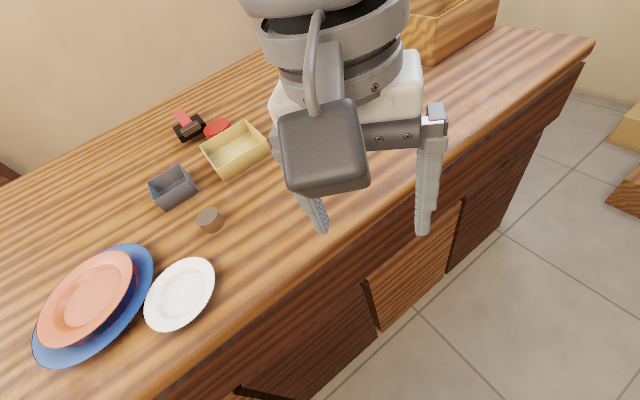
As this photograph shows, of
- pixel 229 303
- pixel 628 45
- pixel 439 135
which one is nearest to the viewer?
pixel 439 135

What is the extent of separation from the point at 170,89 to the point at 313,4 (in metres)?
2.51

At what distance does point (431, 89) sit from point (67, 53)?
2240 millimetres

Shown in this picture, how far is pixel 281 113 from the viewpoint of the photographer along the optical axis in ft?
0.48

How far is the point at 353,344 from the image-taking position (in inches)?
38.51

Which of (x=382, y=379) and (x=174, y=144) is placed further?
(x=382, y=379)

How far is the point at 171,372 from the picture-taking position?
0.47 meters

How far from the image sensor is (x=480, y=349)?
1089 mm

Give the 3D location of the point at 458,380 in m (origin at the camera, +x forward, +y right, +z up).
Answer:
(1.045, 0.536, -0.699)

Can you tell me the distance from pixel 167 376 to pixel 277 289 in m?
0.23

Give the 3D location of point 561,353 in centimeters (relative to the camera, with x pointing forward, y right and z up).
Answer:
(102.2, 91.4, -58.1)

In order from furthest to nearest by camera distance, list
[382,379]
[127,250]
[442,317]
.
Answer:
1. [442,317]
2. [382,379]
3. [127,250]

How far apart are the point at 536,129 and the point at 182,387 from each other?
1.14 meters

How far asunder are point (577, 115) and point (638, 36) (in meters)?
0.44

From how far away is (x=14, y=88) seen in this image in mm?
1678

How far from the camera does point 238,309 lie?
499mm

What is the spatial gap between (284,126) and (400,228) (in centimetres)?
63.1

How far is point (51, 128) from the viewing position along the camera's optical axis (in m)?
1.88

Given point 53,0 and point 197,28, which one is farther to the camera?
point 197,28

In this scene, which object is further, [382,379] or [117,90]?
[117,90]

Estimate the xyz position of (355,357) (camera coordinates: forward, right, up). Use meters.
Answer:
(1.101, 0.145, -0.642)

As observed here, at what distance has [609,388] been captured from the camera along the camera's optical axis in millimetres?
935

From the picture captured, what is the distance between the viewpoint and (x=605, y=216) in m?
1.29
